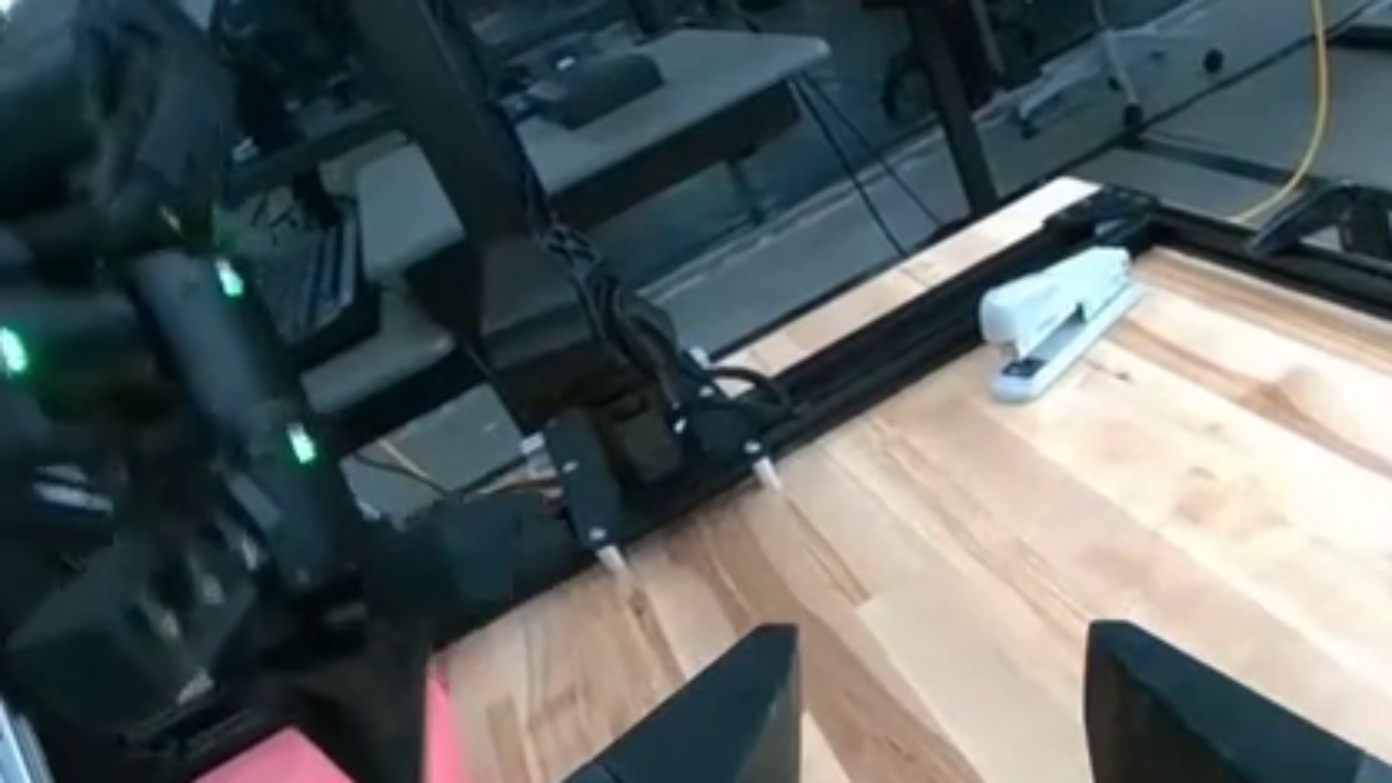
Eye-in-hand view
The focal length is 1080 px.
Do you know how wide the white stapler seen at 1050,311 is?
5.6 centimetres.

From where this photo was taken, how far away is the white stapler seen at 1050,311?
64.9 centimetres.

